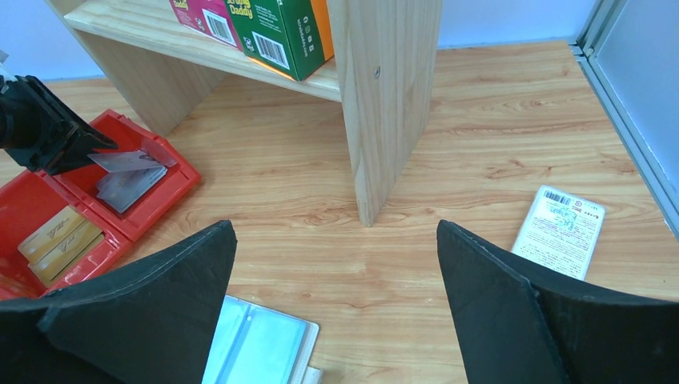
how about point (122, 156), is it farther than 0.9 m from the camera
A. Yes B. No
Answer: B
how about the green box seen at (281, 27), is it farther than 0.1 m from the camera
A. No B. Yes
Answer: B
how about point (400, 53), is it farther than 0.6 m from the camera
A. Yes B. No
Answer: B
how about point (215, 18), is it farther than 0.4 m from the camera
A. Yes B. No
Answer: B
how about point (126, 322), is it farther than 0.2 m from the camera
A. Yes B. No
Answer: B
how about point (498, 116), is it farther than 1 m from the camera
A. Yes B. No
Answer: B
